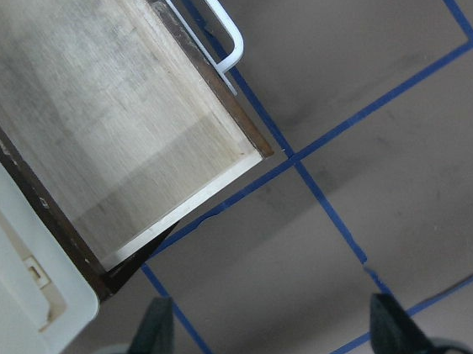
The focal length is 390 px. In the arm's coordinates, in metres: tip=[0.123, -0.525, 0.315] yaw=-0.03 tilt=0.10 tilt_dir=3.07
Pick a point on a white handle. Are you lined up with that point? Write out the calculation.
White handle: at (217, 6)
Spot straight below the gripper: (277, 191)
Gap right in the image ≈ -0.043 m
Gap up in the image ≈ 0.170 m
Image right, in the arm's axes = (cos(yaw), sin(yaw)) = (cos(-0.03), sin(-0.03)) = (1.000, -0.030)
Image up, in the arm's axes = (-sin(yaw), cos(yaw)) = (0.030, 1.000)
Move = gap right × image right + gap up × image up = -0.043 × (1.000, -0.030) + 0.170 × (0.030, 1.000) = (-0.038, 0.171) m
New position = tip + move = (0.123, -0.525) + (-0.038, 0.171) = (0.085, -0.354) m
Distance to move = √((-0.038)² + 0.171²) = 0.175 m
Lined up (within 0.02 m)? 0.175 ≥ 0.02, so no
